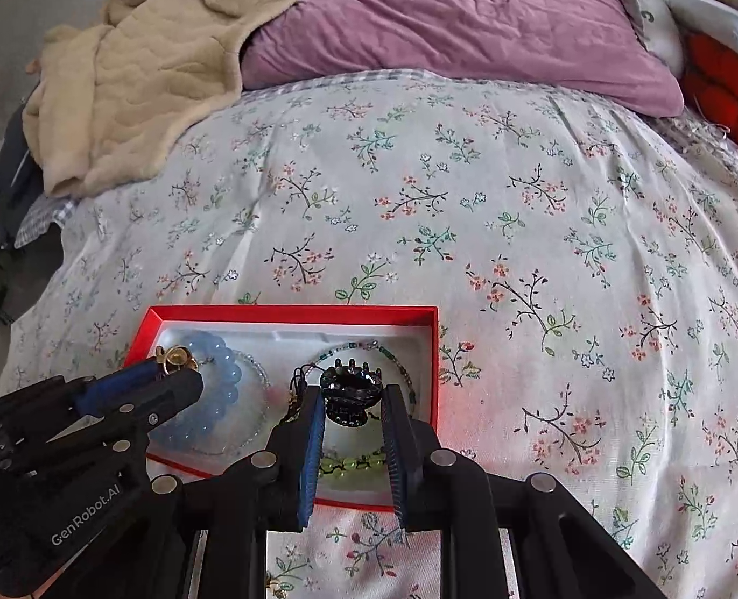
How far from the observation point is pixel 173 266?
0.276 metres

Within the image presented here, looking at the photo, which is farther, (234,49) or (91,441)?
(234,49)

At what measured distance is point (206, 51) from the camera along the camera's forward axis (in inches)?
15.69

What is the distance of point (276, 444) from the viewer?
3.13 inches

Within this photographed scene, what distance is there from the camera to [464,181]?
27.0 cm

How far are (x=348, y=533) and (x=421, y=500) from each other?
11.2 cm

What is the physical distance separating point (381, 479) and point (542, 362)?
0.120 meters

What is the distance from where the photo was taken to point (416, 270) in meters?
0.232

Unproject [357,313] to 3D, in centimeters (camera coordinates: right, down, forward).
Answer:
(-0.6, 0.7, 16.5)

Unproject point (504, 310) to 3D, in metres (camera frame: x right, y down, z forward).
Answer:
(0.088, 0.007, 0.204)

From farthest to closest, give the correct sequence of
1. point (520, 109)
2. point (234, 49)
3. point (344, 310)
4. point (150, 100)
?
1. point (150, 100)
2. point (234, 49)
3. point (520, 109)
4. point (344, 310)

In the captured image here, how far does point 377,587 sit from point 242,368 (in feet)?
0.461

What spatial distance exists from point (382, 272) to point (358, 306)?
0.078 m

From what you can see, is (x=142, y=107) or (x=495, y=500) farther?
(x=142, y=107)

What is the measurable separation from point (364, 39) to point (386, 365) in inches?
20.52

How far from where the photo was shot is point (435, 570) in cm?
12.0

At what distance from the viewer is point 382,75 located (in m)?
0.392

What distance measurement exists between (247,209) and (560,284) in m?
0.291

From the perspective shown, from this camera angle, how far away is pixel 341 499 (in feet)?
0.369

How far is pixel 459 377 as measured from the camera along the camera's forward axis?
0.187 m

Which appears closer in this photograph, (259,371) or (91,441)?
(91,441)

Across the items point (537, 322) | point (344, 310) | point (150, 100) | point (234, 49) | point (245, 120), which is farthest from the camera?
point (150, 100)

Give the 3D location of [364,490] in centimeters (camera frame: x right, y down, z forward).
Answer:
(-0.1, 7.9, 12.1)
